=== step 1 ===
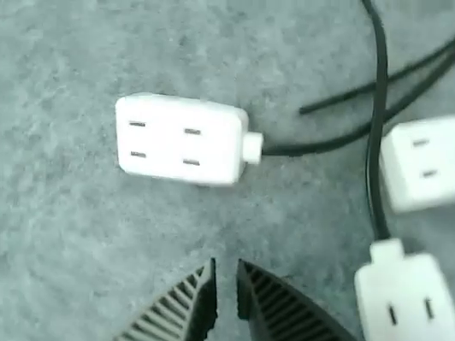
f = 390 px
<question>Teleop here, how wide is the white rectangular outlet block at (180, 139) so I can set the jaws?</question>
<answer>32 mm</answer>
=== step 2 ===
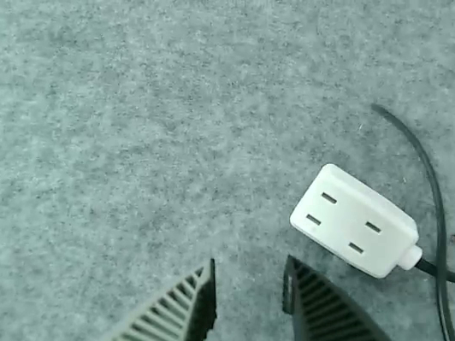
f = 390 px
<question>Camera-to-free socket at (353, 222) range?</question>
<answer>165 mm</answer>
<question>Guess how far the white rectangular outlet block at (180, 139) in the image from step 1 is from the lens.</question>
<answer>148 mm</answer>
